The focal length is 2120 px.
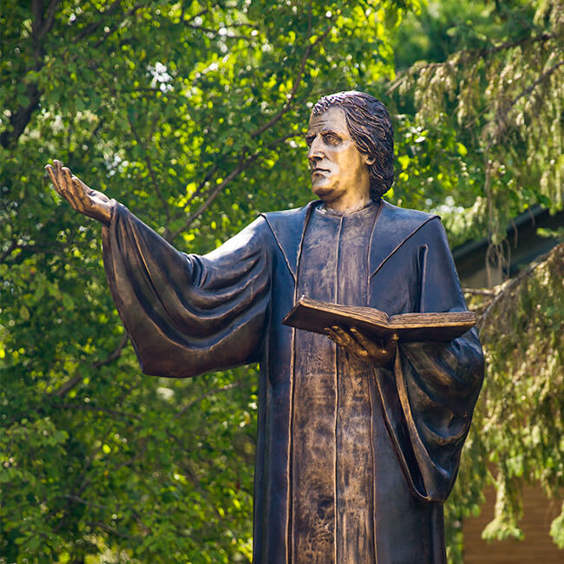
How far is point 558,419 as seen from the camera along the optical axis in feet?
58.5

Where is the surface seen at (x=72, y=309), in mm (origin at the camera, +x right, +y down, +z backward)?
(-1623, 212, -16391)

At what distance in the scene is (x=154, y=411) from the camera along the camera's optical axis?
1675cm

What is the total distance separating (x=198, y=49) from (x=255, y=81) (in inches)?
27.8

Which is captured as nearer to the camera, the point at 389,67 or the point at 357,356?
the point at 357,356

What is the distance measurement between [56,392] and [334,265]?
33.5ft

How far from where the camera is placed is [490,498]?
27.1 meters

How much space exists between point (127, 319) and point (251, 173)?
1109 centimetres

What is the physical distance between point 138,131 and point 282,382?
10.8 metres

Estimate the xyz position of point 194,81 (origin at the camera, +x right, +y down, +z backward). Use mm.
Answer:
(-764, -1751, -18531)

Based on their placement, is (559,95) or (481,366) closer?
(481,366)

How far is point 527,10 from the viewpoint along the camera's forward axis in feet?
64.5

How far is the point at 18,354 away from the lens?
17328 millimetres

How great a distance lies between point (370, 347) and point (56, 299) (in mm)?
10259

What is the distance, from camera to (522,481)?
20.0 meters

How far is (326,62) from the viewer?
17516 mm

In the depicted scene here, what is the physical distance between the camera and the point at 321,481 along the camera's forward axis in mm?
6770

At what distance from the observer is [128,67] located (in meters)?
17.8

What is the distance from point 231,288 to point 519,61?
11.7 meters

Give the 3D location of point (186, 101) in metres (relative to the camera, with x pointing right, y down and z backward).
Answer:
(-0.75, -1.42, -16.59)

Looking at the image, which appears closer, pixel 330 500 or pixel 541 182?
pixel 330 500
